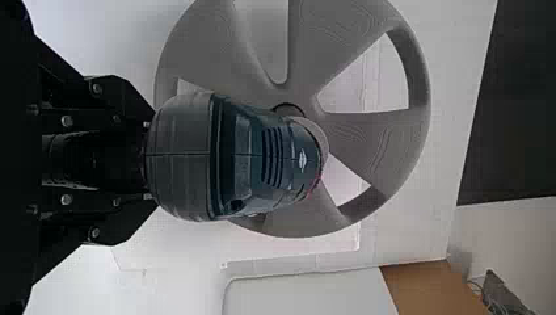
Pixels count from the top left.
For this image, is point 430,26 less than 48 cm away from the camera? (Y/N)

N

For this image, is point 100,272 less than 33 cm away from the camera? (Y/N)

N

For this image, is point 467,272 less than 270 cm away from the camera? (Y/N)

Y

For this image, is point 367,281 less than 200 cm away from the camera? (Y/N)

Y

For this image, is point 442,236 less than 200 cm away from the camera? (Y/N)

Y

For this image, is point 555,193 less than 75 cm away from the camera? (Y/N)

N

